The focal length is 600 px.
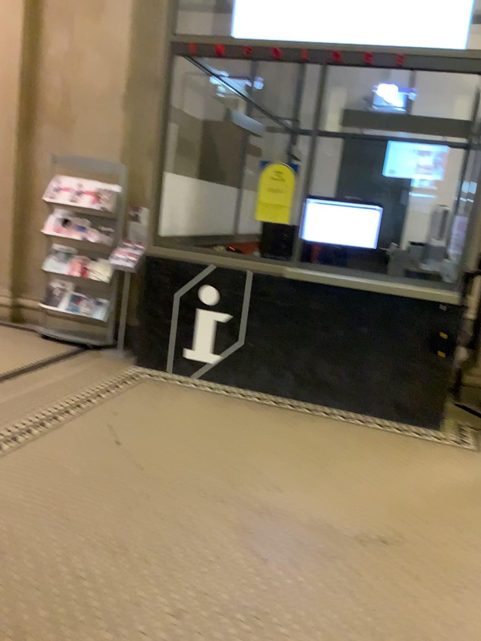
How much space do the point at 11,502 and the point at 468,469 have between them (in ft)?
8.57

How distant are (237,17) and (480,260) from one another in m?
2.64

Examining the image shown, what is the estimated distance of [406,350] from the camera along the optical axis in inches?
166

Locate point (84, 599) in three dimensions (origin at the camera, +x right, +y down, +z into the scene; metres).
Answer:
(-0.54, 0.96, 2.05)

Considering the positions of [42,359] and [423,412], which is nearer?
[423,412]

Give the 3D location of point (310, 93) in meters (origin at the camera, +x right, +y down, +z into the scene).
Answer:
(0.51, -1.66, 4.40)

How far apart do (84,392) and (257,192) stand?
6.35ft

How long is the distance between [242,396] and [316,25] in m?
2.83

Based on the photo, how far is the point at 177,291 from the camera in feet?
15.4

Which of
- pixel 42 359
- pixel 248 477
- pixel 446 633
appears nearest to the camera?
pixel 446 633

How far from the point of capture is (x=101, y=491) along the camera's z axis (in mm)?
2798

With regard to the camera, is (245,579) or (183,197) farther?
(183,197)

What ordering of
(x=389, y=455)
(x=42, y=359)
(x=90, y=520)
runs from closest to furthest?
(x=90, y=520) < (x=389, y=455) < (x=42, y=359)

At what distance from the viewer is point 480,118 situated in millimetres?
3949

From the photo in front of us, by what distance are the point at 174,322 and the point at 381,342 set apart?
161cm

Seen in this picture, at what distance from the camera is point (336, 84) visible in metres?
4.35

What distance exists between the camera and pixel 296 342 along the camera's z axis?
444 cm

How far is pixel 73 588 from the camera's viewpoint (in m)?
2.11

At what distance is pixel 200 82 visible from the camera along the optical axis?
4.45 metres

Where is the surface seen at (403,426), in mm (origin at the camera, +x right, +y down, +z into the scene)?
(1157, 754, 4230)

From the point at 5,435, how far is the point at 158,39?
318 centimetres

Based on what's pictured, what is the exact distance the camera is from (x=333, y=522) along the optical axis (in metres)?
2.78
